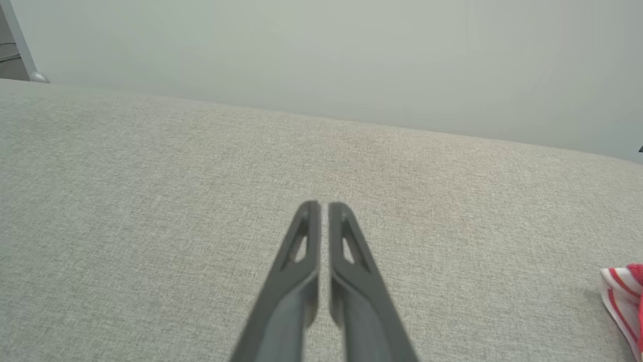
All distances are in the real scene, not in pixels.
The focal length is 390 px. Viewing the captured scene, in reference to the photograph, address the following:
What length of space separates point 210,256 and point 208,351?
2.72 inches

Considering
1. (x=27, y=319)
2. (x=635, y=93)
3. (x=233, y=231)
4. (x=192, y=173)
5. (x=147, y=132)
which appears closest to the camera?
(x=27, y=319)

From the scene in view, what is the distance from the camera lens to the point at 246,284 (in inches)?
10.06

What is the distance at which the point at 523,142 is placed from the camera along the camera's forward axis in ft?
2.13

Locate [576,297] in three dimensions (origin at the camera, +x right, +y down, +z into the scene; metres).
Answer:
(0.180, 0.082, 0.273)

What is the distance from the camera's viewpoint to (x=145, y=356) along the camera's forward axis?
217 mm

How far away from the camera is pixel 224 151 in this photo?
376 mm

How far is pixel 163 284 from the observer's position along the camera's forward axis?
0.25m

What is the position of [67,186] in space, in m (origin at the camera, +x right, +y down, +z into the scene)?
(-0.216, 0.004, 0.318)

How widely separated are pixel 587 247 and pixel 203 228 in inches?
12.06

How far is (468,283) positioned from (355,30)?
439 millimetres

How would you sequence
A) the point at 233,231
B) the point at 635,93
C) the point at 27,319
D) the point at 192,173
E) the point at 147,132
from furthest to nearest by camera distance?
the point at 635,93 > the point at 147,132 > the point at 192,173 > the point at 233,231 > the point at 27,319

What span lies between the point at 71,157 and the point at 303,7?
15.55 inches

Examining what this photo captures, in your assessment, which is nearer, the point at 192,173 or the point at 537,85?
the point at 192,173

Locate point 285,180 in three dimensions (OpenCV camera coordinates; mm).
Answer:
(-32, 0, 345)

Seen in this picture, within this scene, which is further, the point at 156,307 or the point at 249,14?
the point at 249,14

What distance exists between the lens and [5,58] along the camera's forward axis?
1.45 m

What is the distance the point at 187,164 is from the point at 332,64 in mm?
357

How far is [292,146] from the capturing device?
15.63 inches

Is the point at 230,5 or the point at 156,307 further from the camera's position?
the point at 230,5

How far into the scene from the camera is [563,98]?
593 mm

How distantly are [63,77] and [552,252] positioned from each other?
2.953ft

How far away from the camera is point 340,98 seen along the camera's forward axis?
665 millimetres
